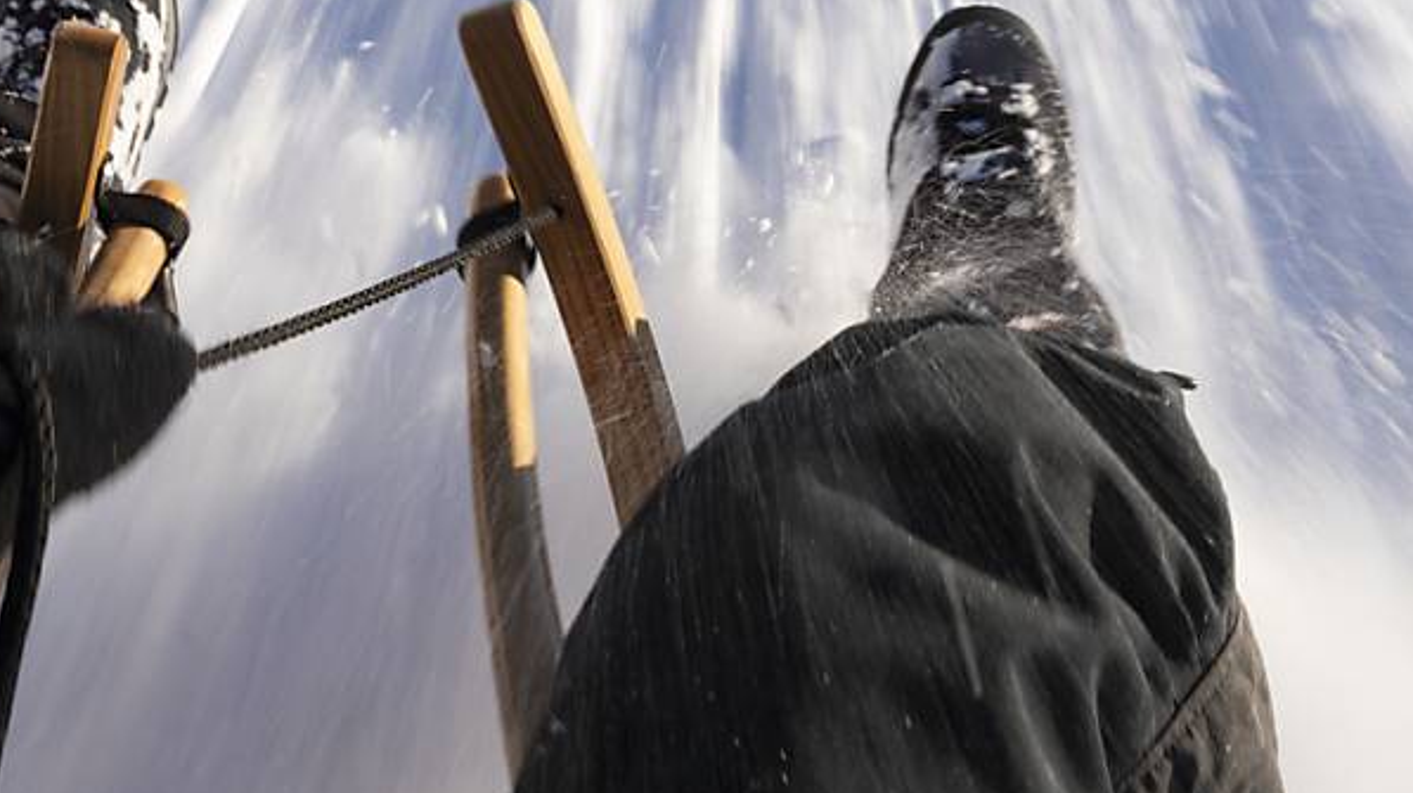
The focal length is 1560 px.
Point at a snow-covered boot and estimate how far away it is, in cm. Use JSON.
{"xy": [988, 185], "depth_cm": 95.0}
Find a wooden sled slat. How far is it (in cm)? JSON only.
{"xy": [507, 486], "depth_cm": 77.1}
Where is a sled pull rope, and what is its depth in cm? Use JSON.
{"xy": [379, 292], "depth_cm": 65.9}
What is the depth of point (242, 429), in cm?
88.1
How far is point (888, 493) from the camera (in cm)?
52.0
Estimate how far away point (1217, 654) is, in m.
0.544
